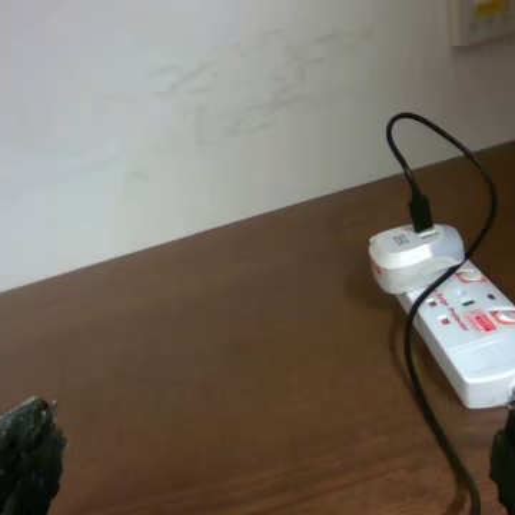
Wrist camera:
In this photo, the way the white adapter seen at (411,256) must go, left or right, to reach the power strip seen at (497,356) is right.
Vertical direction of the power strip seen at (497,356) from the white adapter seen at (411,256) in the frame: down
